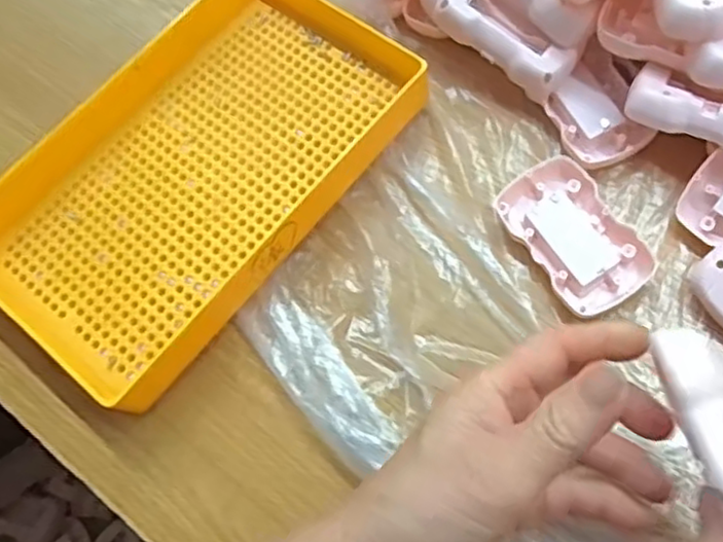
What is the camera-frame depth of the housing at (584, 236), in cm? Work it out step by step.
Opposite edges: (523, 173), (626, 301)
Physical span across the view: about 9.0 cm
Apparent span = sqrt((626 - 523)^2 + (301 - 173)^2) = 164 px
Focal length: about 710 px
Distance from the camera = focal length * physical span / apparent span = 710 * 9.0 / 164 = 39.0 cm
